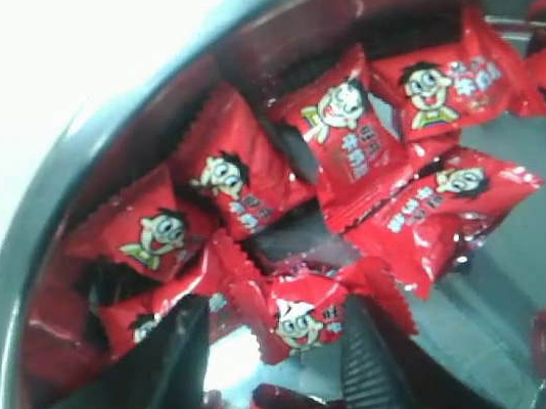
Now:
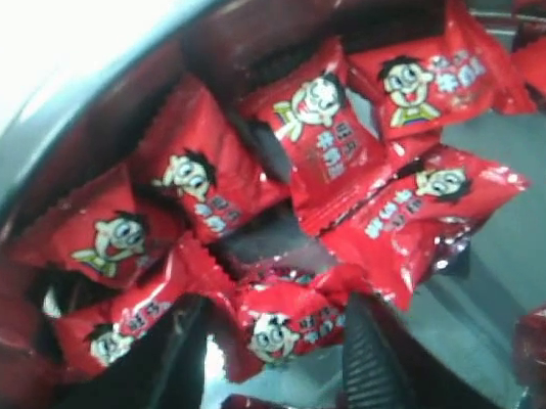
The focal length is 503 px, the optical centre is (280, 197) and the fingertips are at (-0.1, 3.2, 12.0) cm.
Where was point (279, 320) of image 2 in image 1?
[303, 309]
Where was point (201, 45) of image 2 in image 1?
[234, 56]
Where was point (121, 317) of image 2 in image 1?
[161, 308]
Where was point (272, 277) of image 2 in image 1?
[301, 271]
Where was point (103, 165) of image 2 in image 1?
[148, 166]
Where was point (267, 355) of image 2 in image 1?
[293, 341]
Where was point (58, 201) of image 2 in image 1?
[109, 199]
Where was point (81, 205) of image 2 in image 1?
[127, 202]
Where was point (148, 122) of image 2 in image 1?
[187, 126]
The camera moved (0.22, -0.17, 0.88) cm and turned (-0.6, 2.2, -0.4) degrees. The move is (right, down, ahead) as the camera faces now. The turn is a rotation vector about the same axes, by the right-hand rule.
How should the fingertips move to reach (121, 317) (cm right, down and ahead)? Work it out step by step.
Same point in image 1: (161, 308)
Lens distortion: small
With the camera's turn undone = (161, 308) rotated by (0.6, -2.2, 0.4) degrees = (140, 303)
Shift in x = 140 - 121 = 19 px
Pixels from centre = 140 - 280 = -140 px
Depth = (focal length * move right - pixels from centre * move ahead) / shift = (503 * 0.22 - (-140) * 0.88) / 19 = (110.66 - (-123.2)) / 19 = 233.86 / 19 = 12.3 cm
Right of the camera = (x - centre x) * depth / focal length = (121 - 280) * 12.3 / 503 = -3.9 cm
Down from the camera = (y - centre y) * depth / focal length = (317 - 197) * 12.3 / 503 = 2.9 cm
From the fingertips = (right, down, depth) - fingertips = (-3.9, 2.9, 12.3) - (-0.1, 3.2, 12.0) = (-3.8, -0.3, 0.3) cm
Between the fingers? maybe
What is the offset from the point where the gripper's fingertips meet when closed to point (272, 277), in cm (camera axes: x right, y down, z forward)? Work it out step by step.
Same point in image 1: (301, 271)
Lens distortion: small
With the camera's turn undone = (301, 271) rotated by (0.6, -2.2, 0.4) degrees = (281, 266)
Shift in y = 266 - 277 = -11 px
Pixels from centre = 266 - 197 = 69 px
Depth = (focal length * move down - pixels from centre * move ahead) / shift = (503 * (-0.17) - 69 * 0.88) / (-11) = (-85.51 - 60.72) / (-11) = -146.23 / (-11) = 13.3 cm
Right of the camera = (x - centre x) * depth / focal length = (272 - 280) * 13.3 / 503 = -0.2 cm
Down from the camera = (y - centre y) * depth / focal length = (277 - 197) * 13.3 / 503 = 2.1 cm
From the fingertips = (right, down, depth) - fingertips = (-0.2, 2.1, 13.3) - (-0.1, 3.2, 12.0) = (-0.1, -1.1, 1.3) cm
Between the fingers? no
